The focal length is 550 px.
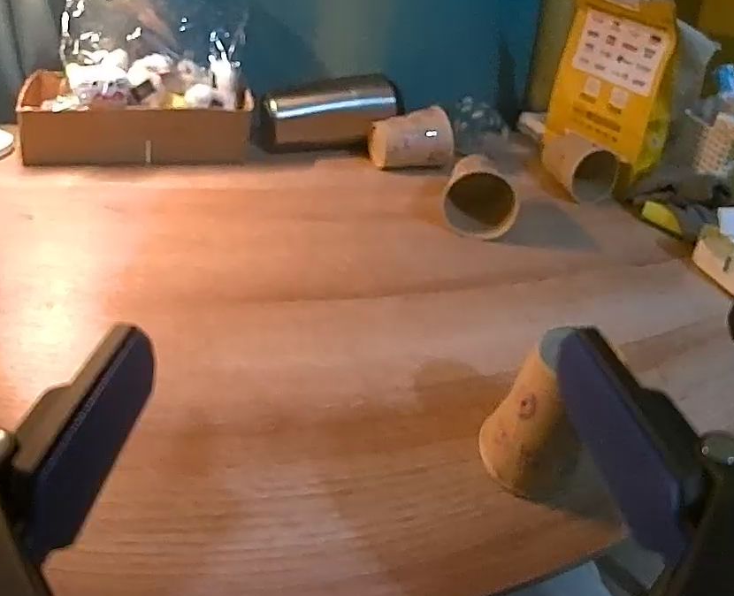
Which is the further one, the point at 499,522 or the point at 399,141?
the point at 399,141

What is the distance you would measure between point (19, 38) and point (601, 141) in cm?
71.8

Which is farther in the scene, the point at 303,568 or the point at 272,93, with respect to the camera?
the point at 272,93

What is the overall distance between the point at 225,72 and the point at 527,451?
503mm

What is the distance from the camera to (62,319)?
338 mm

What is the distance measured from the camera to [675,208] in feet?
1.844

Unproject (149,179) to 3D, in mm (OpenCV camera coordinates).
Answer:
(-219, -112, 506)

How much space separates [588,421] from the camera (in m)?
0.105

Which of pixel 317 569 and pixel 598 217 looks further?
pixel 598 217

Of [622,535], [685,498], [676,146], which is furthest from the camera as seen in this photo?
[676,146]

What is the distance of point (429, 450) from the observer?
1.036ft

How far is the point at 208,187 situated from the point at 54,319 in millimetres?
231

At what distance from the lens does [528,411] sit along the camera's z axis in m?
0.278

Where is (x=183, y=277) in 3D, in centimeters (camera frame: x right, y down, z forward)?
(-14.0, -1.3, 40.3)

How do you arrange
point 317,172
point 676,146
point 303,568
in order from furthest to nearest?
point 676,146 > point 317,172 > point 303,568

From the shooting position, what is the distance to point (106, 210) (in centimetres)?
45.3

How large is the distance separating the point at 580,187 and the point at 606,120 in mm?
92

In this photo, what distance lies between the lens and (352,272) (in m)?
0.447

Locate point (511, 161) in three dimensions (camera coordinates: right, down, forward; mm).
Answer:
(195, -178, 696)

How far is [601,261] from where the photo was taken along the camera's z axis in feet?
1.702

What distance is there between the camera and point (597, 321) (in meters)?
0.439

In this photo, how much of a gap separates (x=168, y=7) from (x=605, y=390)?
0.595 m

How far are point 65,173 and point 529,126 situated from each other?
0.634 meters
